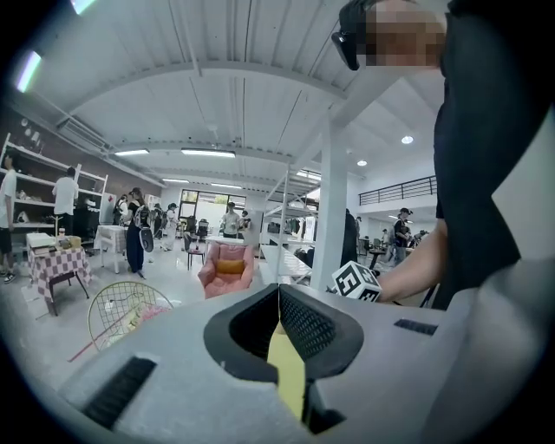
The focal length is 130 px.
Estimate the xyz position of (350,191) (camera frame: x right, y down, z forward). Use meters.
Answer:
(4.807, -1.890, 7.971)

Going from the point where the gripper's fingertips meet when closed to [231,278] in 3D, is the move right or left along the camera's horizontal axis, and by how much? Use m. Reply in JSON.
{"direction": "left", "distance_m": 0.635}

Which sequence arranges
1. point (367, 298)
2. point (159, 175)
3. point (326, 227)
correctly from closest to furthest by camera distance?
1. point (367, 298)
2. point (326, 227)
3. point (159, 175)

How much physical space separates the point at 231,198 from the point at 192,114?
3.423m

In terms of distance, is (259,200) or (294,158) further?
(259,200)

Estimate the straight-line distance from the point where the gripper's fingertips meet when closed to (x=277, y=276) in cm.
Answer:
154.9

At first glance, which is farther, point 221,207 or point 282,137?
point 221,207

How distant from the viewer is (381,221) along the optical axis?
25.096 ft

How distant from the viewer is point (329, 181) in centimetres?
142.4

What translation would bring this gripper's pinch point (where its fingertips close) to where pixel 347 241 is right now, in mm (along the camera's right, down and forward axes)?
(817, 210, 1344)

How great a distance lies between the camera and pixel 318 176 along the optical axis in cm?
543.6

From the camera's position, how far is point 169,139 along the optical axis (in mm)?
2292

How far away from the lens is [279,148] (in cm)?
276.6

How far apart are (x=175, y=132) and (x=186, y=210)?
3144 millimetres

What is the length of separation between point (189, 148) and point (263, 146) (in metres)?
1.602

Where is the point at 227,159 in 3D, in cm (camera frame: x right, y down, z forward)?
(-144.8, -173.0, 341.3)

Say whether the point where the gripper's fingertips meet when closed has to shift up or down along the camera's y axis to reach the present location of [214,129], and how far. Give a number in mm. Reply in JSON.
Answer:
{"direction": "up", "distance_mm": 1534}

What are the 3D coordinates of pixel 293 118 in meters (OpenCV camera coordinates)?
(0.247, -1.654, 1.820)

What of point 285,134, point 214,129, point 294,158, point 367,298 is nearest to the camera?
point 367,298

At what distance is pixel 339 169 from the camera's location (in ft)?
4.772

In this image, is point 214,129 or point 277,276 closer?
point 277,276

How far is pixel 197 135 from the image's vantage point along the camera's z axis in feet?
7.544

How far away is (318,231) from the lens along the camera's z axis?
61.14 inches

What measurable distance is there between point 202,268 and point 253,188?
13.605 ft

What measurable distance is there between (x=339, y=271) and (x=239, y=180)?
4873 millimetres

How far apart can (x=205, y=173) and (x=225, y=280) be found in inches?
166.61

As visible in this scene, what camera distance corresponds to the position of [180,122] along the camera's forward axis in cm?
183.1
